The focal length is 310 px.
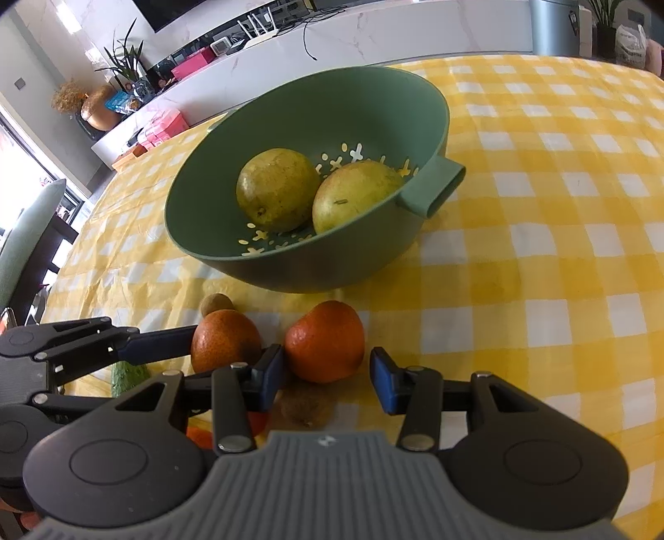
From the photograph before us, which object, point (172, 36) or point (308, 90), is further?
point (172, 36)

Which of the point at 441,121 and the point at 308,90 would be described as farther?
the point at 308,90

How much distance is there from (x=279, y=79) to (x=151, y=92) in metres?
0.962

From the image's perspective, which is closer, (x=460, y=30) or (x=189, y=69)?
(x=460, y=30)

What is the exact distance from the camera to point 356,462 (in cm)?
4.9

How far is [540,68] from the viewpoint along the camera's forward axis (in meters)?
0.270

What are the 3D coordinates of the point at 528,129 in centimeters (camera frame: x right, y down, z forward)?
(19.0, -14.3, 22.3)

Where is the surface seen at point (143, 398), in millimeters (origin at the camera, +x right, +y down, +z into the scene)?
(-51, 33, 72)

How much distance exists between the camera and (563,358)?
0.132 m

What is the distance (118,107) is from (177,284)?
2225mm

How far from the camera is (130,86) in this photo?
153.8cm

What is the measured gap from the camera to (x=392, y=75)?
0.634 feet

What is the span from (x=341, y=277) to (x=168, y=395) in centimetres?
11.3

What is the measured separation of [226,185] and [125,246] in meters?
0.222

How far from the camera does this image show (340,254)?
0.470 ft

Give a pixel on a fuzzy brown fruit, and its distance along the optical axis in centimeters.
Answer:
(304, 405), 15.3 centimeters

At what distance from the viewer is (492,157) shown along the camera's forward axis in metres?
0.220

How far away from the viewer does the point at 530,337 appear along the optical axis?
0.146 metres
